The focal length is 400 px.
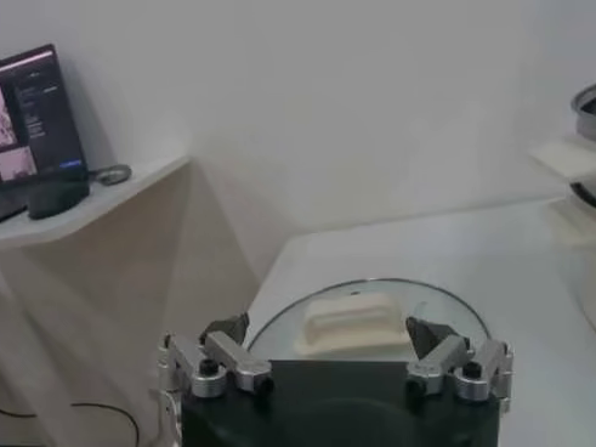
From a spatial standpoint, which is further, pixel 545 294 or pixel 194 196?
pixel 194 196

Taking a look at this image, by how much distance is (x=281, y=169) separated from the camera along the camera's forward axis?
76.7 centimetres

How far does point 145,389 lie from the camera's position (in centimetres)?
111.8

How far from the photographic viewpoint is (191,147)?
2.615ft

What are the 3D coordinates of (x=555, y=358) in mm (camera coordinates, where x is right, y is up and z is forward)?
(244, -128, 365)

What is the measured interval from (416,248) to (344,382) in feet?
1.63

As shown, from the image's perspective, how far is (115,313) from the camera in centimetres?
103.1

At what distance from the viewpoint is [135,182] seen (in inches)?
25.93

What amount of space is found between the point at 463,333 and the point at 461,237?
0.23 meters

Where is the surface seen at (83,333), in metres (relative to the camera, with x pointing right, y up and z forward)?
(-0.578, -0.295, 1.091)

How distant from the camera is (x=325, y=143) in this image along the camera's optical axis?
28.57 inches

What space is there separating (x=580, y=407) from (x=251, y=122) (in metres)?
0.63

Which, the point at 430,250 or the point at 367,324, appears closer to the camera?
the point at 367,324

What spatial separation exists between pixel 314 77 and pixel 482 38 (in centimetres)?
27.1

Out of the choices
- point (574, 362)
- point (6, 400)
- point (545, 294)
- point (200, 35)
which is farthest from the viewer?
point (6, 400)

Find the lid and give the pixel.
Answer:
(367,320)

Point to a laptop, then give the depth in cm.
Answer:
[3,128], 82.9 cm

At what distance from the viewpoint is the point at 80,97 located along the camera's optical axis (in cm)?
81.7

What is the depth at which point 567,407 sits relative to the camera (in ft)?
1.05
